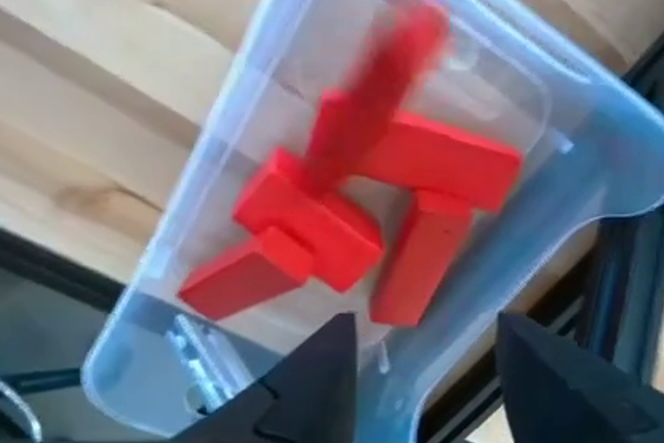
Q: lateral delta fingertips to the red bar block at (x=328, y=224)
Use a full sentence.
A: For the fingers to line up with the red bar block at (x=328, y=224), the hand should shift 32 millimetres left.
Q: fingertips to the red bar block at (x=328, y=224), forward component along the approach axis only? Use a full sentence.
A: The fingertips would draw even with the red bar block at (x=328, y=224) after a forward move of 109 millimetres.
